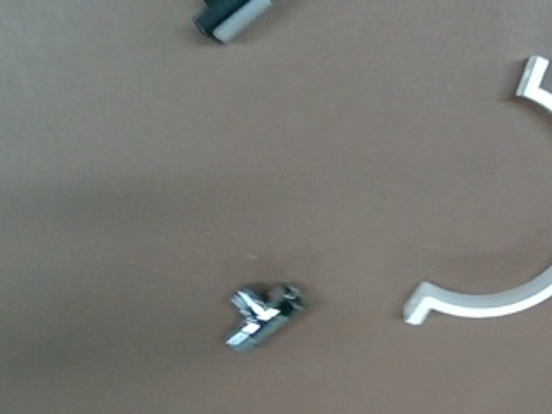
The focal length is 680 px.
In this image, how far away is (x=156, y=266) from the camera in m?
0.49

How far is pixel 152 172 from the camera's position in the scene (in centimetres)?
47.6

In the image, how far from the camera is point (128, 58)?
1.521 ft

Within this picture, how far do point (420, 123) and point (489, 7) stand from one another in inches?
3.34

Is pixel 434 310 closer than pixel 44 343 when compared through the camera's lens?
Yes

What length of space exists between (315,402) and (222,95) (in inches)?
9.02

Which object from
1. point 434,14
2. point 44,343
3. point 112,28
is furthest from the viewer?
point 44,343

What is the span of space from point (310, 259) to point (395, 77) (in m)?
0.14

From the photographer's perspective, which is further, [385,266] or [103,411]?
[103,411]

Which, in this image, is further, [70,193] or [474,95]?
[70,193]

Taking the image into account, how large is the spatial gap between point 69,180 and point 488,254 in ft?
0.95

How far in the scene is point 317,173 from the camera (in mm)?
463

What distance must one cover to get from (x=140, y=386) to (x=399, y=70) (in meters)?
0.29

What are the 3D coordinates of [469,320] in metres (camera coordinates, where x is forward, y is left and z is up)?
(0.469, -0.139, -0.081)

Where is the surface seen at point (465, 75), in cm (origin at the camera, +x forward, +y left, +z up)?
(43.8, -12.4, 8.6)

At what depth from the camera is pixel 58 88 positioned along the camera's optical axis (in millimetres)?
473

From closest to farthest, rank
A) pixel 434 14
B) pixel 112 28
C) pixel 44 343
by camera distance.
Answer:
pixel 434 14, pixel 112 28, pixel 44 343

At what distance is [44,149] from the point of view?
48.2 cm

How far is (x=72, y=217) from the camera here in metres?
0.49

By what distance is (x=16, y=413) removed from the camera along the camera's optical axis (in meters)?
0.53

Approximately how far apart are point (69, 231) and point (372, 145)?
217 mm

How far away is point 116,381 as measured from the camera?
1.676 ft

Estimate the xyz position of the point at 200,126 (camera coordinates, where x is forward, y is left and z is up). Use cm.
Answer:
(46.6, 4.8, 5.2)
